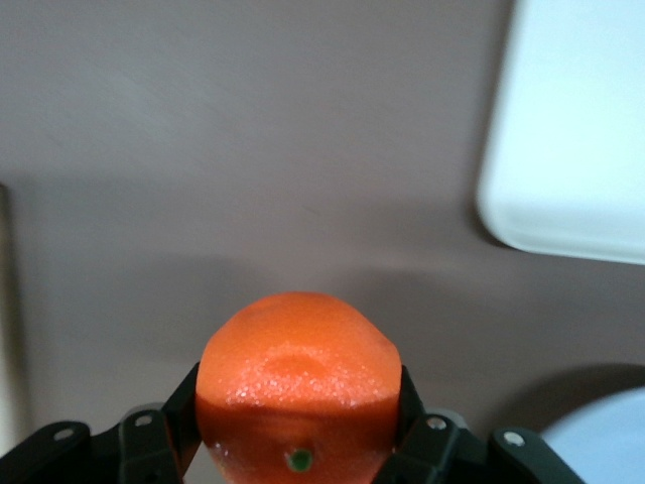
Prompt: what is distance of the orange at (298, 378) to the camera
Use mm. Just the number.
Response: 112

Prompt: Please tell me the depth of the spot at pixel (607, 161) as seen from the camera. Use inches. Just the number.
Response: 9.3

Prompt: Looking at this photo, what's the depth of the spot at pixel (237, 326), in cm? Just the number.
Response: 12.6

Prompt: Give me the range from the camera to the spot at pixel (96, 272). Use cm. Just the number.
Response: 26.3

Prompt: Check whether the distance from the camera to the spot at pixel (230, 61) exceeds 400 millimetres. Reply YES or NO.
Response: NO

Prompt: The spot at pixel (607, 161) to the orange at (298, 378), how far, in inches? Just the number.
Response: 9.3

